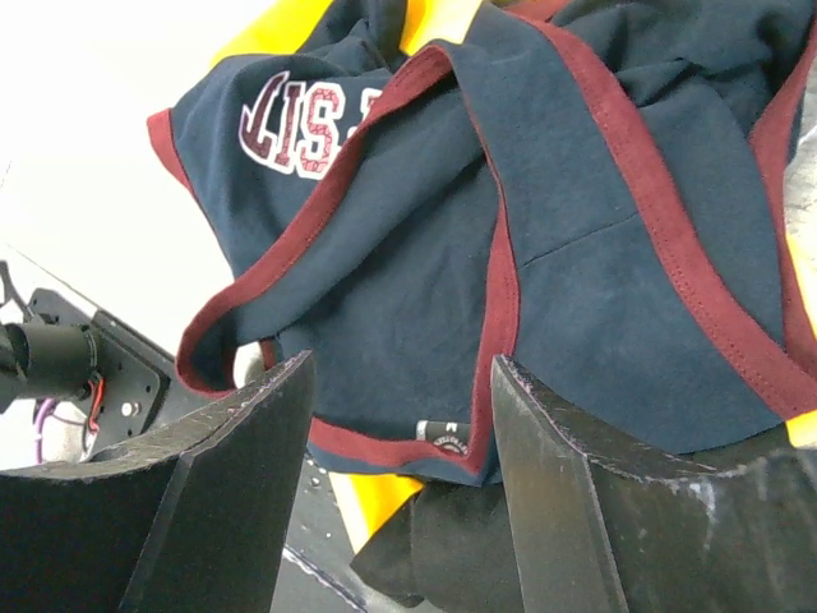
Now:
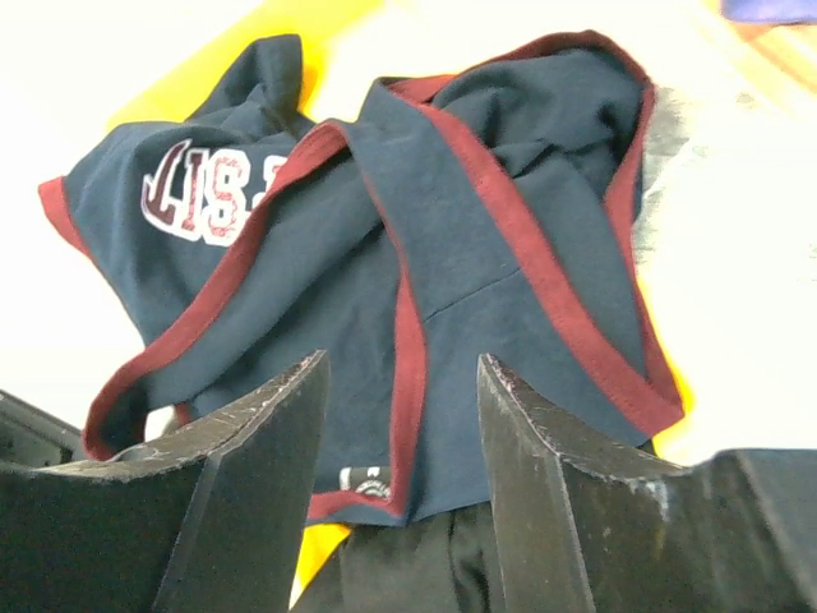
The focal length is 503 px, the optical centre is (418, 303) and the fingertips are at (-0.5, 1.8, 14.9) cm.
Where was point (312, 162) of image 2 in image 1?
[410, 92]
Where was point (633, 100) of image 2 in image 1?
[805, 9]
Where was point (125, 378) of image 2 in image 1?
[215, 310]
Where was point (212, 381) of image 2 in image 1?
[296, 318]
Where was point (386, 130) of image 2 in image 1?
[494, 51]
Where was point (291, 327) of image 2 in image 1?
[377, 268]
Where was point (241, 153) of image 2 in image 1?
[338, 86]
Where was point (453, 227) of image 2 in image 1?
[561, 161]
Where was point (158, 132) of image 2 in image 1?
[258, 62]
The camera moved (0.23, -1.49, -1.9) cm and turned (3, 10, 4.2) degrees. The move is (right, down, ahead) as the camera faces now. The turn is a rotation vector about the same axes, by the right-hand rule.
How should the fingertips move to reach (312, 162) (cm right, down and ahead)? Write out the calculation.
In image 1: (410, 92)
Lens distortion: small
With the camera's turn undone = (410, 92) rotated by (-3, -10, -4.2) degrees = (308, 123)
Parallax in y = 123 - 162 = -39 px
Pixels from centre = 123 - 303 = -180 px
Depth = (focal length * move down - pixels from centre * move ahead) / parallax = (503 * (-1.49) - (-180) * (-1.9)) / (-39) = (-749.47 - 342) / (-39) = -1091.47 / (-39) = 28.0 cm
Right of the camera = (x - centre x) * depth / focal length = (312 - 418) * 28.0 / 503 = -5.9 cm
Down from the camera = (y - centre y) * depth / focal length = (162 - 303) * 28.0 / 503 = -7.8 cm
From the fingertips = (right, down, depth) - fingertips = (-5.9, -7.8, 28.0) - (-0.5, 1.8, 14.9) = (-5.4, -9.6, 13.1) cm
Between the fingers? no
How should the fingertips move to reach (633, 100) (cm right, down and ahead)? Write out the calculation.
In image 1: (805, 9)
Lens distortion: small
With the camera's turn undone = (805, 9) rotated by (-3, -10, -4.2) degrees = (655, 50)
Parallax in y = 50 - 100 = -50 px
Pixels from centre = 50 - 303 = -253 px
Depth = (focal length * move down - pixels from centre * move ahead) / parallax = (503 * (-1.49) - (-253) * (-1.9)) / (-50) = (-749.47 - 480.7) / (-50) = -1230.17 / (-50) = 24.6 cm
Right of the camera: about 10.7 cm
Down from the camera: about -10.1 cm
From the fingertips = (right, down, depth) - fingertips = (10.7, -10.1, 24.6) - (-0.5, 1.8, 14.9) = (11.2, -11.9, 9.7) cm
Between the fingers? no
